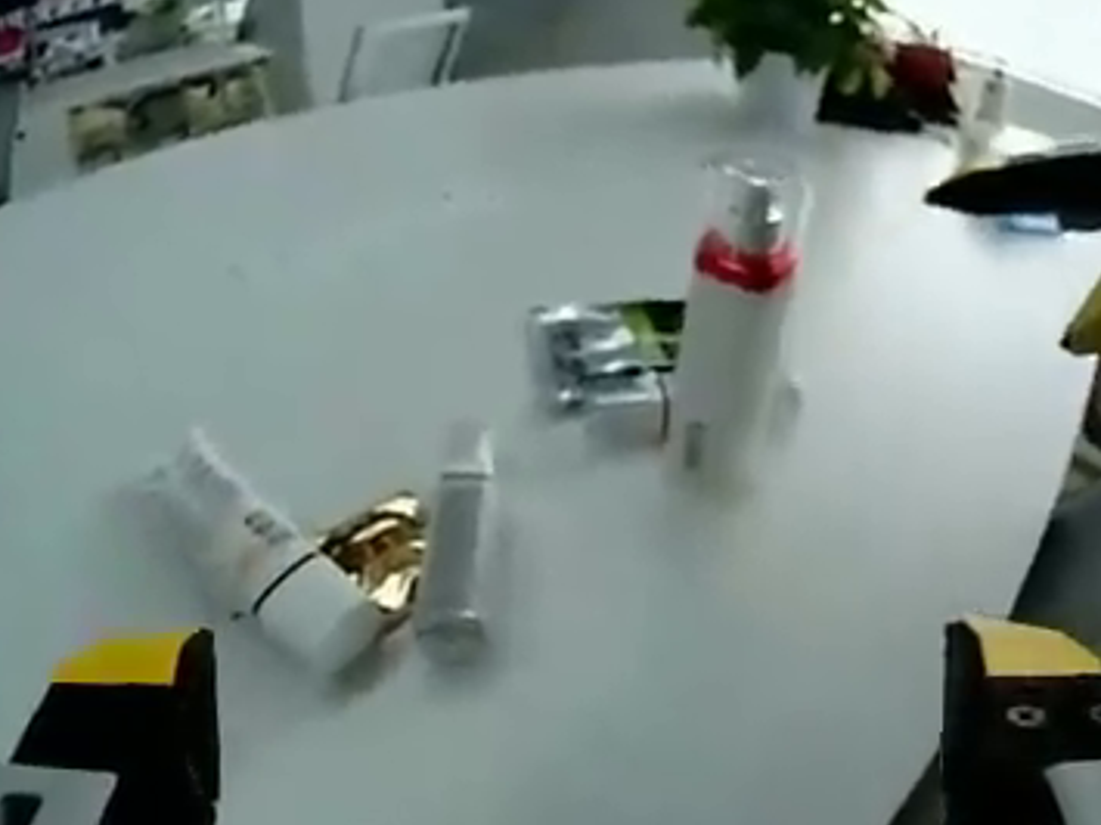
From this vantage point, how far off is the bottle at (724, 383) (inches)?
11.0 in from the camera.
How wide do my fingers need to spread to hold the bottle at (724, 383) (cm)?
My estimate is 4.1 cm.
